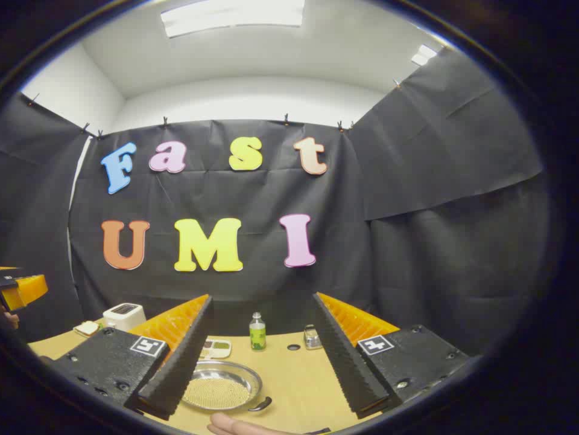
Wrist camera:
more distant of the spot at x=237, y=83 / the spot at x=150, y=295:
The spot at x=237, y=83.
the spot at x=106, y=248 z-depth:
655 mm.
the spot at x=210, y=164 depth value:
1036 mm.
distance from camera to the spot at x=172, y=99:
1288 mm.
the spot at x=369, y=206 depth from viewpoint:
1053 mm.
